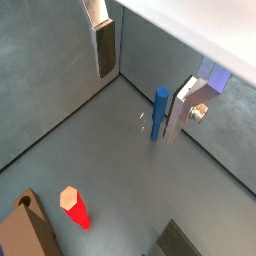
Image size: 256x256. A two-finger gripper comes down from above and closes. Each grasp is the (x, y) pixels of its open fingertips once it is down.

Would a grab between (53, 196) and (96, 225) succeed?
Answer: Yes

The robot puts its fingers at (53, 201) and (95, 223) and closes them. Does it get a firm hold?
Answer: Yes

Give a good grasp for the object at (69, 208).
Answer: [[61, 225], [88, 192]]

